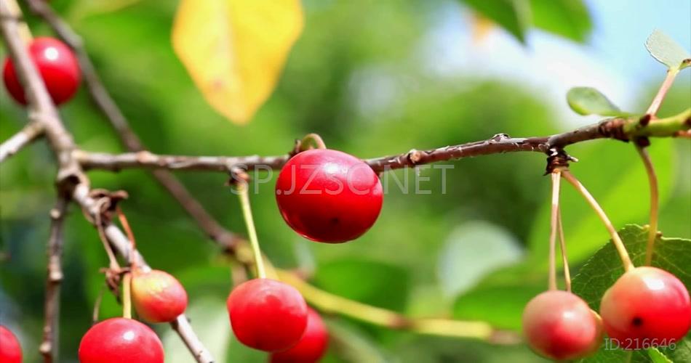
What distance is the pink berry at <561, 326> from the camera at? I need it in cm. approximately 15.6 cm
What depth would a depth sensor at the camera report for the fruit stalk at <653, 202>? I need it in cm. approximately 16.8 cm
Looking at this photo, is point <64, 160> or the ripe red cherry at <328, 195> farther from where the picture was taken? point <64, 160>
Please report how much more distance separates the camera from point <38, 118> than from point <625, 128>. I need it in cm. approximately 8.4 cm
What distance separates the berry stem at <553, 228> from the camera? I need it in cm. approximately 16.6 cm
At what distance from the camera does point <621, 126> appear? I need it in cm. approximately 16.0 cm
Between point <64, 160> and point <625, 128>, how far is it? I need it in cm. approximately 11.6 cm
